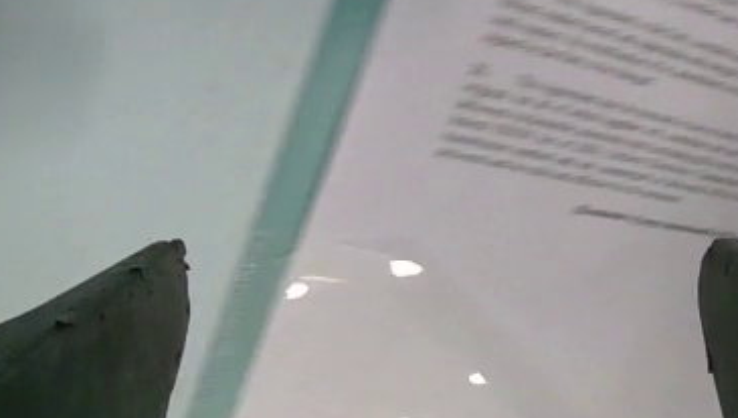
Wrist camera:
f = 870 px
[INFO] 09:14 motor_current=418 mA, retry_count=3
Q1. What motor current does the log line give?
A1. The log line gives a motor current of 418 mA.

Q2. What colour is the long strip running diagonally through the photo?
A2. Teal green

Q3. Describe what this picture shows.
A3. Two dark gripper fingers are in front of a blurry printed page with shiny glare spots, beside a green strip and another pale surface.

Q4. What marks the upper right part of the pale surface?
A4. Blurry lines of dark print

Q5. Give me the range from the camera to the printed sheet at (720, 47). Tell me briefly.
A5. Estimated at 216 mm.

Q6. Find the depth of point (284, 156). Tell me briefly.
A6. Depth: 195 mm.

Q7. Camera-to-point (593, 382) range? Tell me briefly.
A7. 270 mm.

